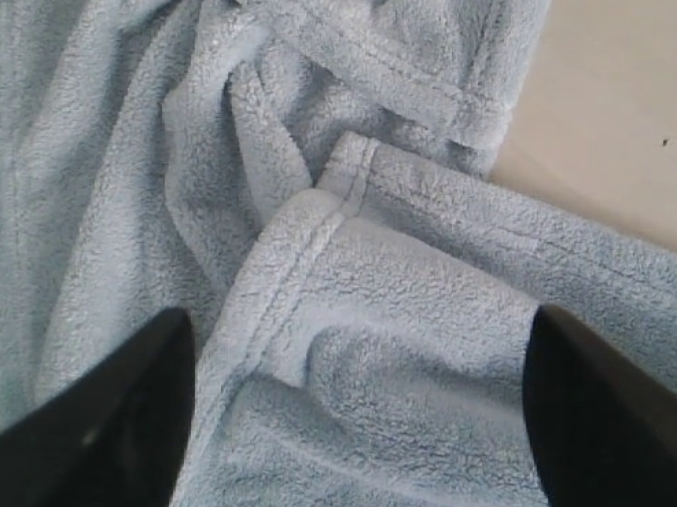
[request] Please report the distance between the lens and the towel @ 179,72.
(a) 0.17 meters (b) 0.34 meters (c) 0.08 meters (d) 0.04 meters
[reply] (b) 0.34 meters
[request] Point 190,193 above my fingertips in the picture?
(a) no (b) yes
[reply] (b) yes
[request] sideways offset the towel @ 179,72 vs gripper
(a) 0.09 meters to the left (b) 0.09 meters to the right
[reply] (a) 0.09 meters to the left
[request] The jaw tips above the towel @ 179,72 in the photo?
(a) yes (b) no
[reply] (b) no
